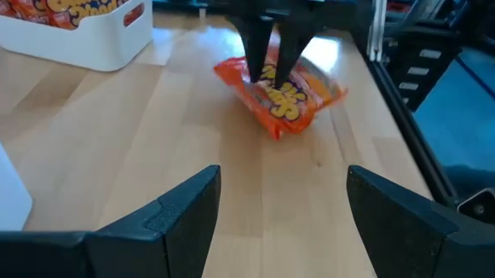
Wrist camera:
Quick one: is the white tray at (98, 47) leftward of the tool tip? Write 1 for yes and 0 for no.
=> 1
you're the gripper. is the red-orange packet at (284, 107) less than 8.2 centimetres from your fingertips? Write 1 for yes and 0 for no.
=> 0
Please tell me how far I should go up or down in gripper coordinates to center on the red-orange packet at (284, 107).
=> down: 3.0 centimetres
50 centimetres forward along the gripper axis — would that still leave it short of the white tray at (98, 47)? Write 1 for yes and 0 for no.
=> 0
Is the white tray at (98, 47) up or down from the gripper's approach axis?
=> up
